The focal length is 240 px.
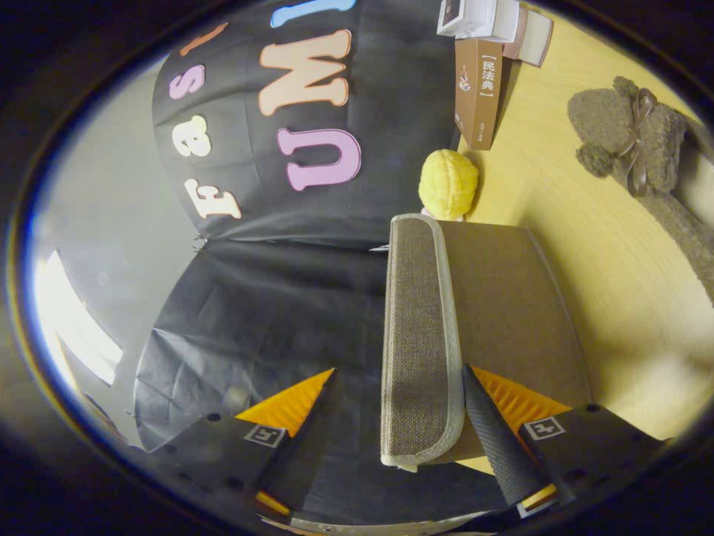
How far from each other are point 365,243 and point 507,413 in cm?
106.8

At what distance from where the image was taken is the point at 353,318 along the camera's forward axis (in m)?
0.843

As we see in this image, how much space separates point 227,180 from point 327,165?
0.499 meters

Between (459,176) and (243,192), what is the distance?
0.969m

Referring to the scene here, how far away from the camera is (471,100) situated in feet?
0.936

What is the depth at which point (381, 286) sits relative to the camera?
3.060 ft

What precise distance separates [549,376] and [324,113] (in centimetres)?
90.5

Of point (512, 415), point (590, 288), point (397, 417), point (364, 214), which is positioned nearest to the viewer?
point (512, 415)

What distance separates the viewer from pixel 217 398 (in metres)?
0.663

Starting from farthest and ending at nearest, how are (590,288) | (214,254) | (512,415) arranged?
(214,254), (590,288), (512,415)

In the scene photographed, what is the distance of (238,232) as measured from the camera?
1.226 metres

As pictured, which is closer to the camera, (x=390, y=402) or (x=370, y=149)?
(x=390, y=402)

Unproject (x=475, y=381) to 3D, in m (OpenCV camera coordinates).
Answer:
(0.063, 0.072, 0.109)

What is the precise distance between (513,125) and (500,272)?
0.276m

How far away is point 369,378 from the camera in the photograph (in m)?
0.687

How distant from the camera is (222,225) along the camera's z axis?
48.03 inches

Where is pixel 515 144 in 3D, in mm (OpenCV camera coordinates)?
(216, -214, 254)

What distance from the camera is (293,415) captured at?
8.8 cm

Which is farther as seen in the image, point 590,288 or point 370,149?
point 370,149

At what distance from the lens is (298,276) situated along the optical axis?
1.013m

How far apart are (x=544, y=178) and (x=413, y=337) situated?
0.841 ft

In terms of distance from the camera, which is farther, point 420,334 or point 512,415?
point 420,334

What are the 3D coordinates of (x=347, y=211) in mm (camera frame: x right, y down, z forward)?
(-47, -282, 1035)
